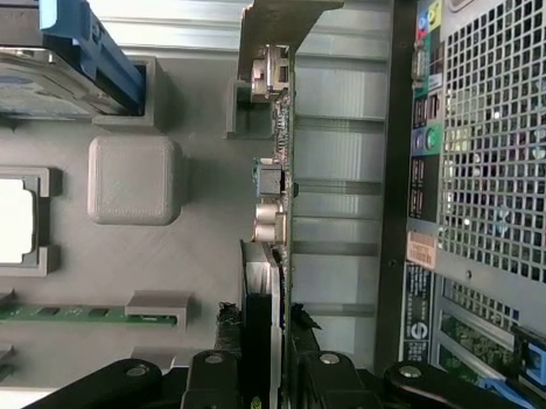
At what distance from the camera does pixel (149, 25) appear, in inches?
11.1 in
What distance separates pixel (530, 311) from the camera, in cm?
17.5 cm
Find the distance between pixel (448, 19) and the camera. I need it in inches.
9.5 in
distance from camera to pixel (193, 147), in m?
0.284 m
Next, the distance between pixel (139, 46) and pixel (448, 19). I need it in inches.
7.2 in
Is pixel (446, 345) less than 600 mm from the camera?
yes
